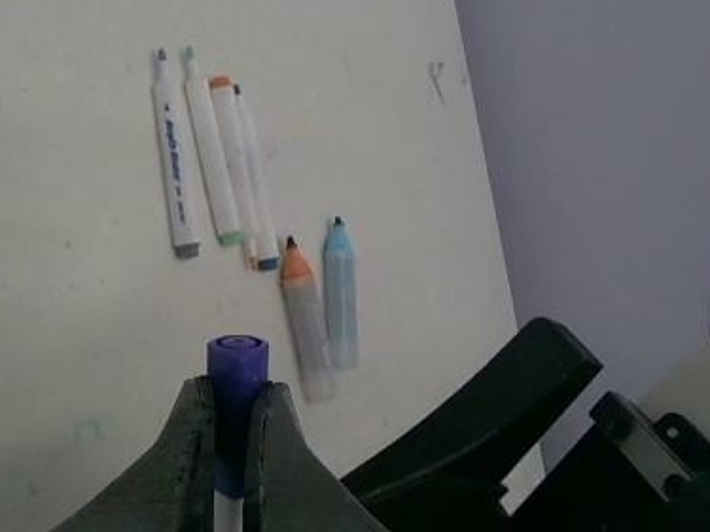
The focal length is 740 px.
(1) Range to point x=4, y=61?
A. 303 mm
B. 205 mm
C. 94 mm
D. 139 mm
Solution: A
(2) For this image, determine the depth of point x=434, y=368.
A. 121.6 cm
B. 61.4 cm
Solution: B
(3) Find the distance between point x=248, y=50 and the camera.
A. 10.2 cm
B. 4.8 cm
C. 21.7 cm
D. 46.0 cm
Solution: D
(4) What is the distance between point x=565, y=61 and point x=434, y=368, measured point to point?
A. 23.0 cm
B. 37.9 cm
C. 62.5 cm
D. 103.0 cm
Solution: B
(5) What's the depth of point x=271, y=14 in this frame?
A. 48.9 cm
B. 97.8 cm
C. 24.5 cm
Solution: A
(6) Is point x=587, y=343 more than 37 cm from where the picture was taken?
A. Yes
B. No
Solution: A
